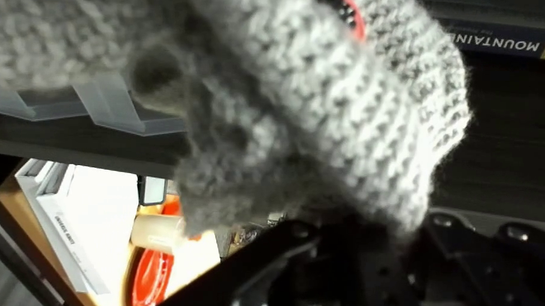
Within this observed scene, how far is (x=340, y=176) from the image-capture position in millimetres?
111

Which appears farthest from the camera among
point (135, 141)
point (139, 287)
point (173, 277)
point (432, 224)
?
point (173, 277)

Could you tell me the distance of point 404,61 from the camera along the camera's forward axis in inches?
4.64

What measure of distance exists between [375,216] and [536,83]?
0.407m

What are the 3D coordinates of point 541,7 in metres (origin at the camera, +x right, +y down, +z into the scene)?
(0.236, -0.128, 0.373)

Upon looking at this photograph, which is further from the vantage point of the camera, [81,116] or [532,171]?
[81,116]

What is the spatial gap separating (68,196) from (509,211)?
0.637 metres

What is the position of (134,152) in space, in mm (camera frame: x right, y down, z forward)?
(-132, -1, 429)

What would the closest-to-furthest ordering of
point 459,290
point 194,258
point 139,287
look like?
1. point 459,290
2. point 139,287
3. point 194,258

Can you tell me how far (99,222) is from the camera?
0.843 meters

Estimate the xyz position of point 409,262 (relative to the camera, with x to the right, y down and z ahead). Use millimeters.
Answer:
(41, 33, 130)

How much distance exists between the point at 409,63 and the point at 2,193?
747 millimetres

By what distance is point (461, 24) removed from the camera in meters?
0.414

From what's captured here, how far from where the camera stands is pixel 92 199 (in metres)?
0.808

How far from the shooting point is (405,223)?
12.0 centimetres

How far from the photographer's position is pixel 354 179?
0.110 m

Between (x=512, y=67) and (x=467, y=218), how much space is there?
18.5 centimetres

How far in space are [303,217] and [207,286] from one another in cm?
4.3

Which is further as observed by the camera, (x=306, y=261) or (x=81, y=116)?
(x=81, y=116)

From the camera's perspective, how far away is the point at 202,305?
9.2 centimetres

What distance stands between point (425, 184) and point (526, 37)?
373 mm

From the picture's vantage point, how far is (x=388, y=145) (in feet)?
0.355

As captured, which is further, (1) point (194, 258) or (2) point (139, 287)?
(1) point (194, 258)
